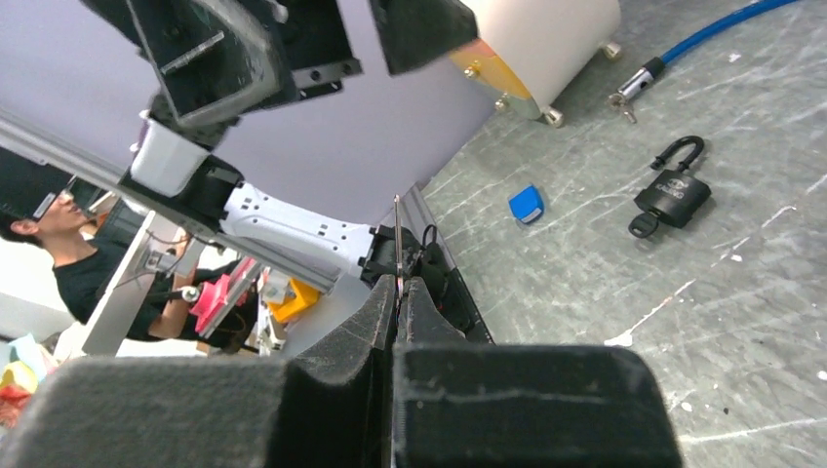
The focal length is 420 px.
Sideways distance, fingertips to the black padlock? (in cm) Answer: right 26
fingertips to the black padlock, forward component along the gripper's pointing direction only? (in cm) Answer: 22
